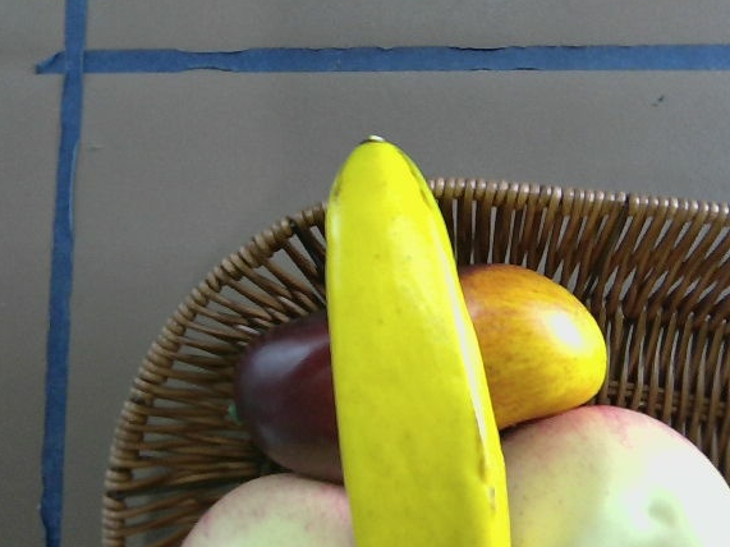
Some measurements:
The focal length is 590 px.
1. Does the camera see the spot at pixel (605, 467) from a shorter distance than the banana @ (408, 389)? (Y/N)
N
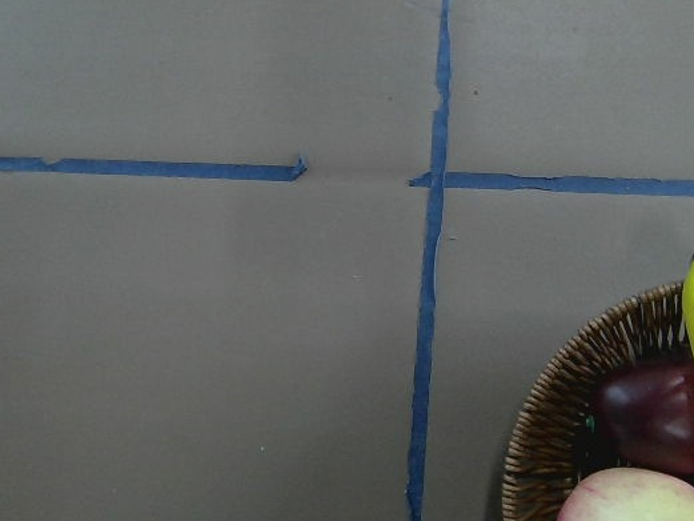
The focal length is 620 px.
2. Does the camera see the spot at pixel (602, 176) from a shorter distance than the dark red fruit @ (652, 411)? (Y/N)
N
